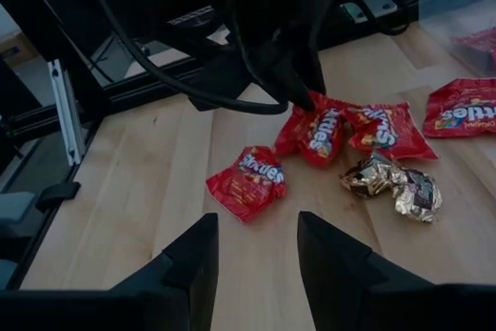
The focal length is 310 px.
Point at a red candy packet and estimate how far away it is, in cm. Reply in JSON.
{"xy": [245, 187], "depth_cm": 27.8}
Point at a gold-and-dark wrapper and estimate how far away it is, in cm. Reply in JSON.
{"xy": [416, 195], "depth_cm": 20.8}
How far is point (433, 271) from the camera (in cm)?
19.1
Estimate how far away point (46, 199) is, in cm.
38.5
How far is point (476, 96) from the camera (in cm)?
25.6
